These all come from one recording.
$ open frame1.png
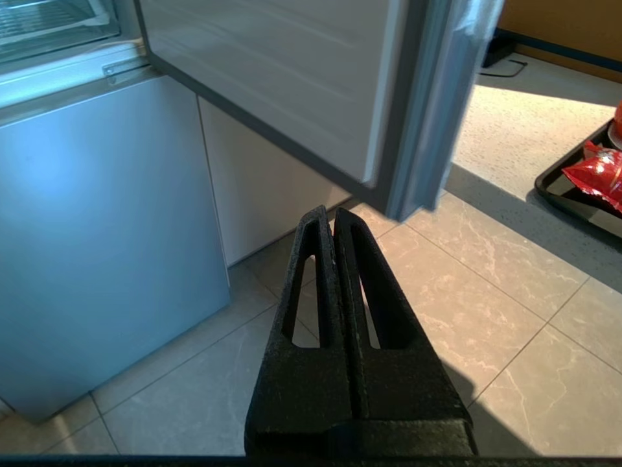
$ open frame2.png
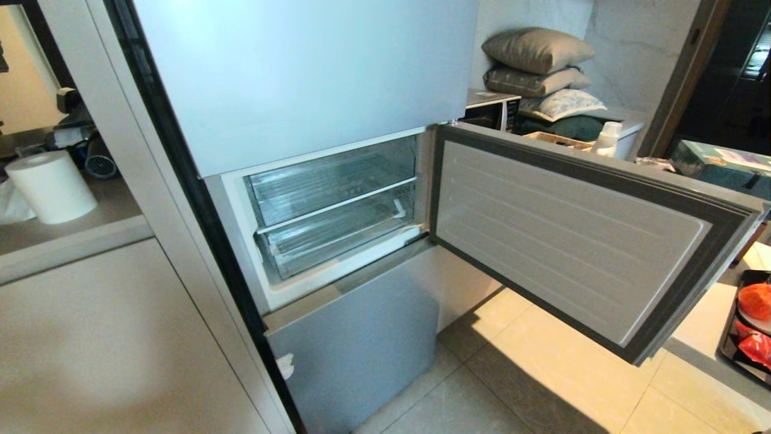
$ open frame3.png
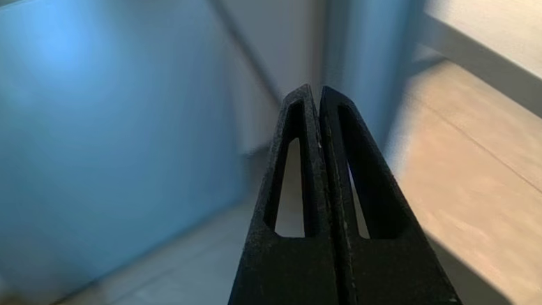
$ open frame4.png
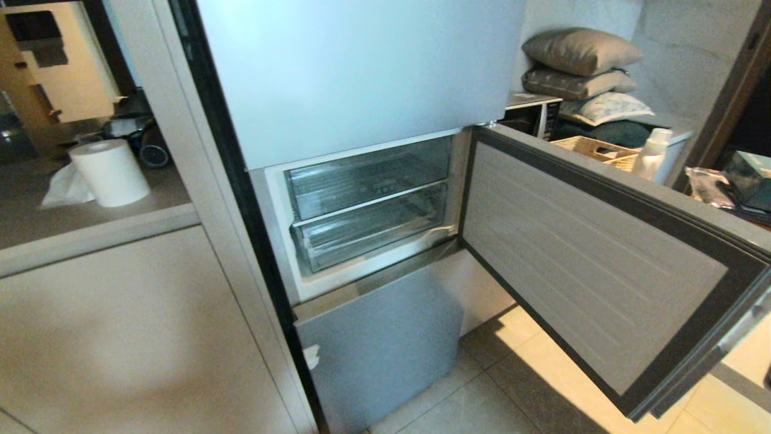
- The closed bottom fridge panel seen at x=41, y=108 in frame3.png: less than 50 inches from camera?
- yes
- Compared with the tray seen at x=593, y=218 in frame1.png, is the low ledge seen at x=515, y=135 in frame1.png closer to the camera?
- no
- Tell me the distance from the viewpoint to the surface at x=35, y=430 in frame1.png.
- 43.0 inches
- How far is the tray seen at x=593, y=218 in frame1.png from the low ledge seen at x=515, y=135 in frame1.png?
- 7.1 inches
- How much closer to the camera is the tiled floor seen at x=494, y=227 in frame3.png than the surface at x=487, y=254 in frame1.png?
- 11.2 inches
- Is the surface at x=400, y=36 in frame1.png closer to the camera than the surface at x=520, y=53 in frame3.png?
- yes
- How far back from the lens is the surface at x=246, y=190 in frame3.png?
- 53.9 inches
